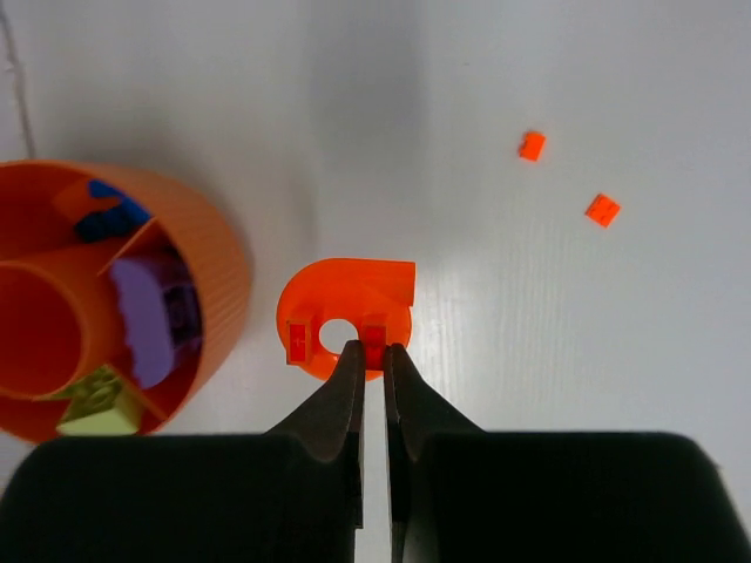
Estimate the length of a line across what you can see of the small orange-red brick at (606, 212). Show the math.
Physical size: about 1.9 cm
Edge pixels: (591, 202), (615, 219)
Size in the image = sqrt((615 - 591)^2 + (219 - 202)^2) = 29 px
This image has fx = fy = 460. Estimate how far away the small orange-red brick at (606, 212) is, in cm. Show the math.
Depth = focal length * physical size / size in the image = 460 * 1.9 / 29 = 30.1 cm
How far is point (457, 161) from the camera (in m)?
0.290
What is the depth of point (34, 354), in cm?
22.8
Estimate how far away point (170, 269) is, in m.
0.229
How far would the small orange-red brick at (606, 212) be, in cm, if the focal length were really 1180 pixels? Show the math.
Depth = focal length * physical size / size in the image = 1180 * 1.9 / 29 = 77.3 cm
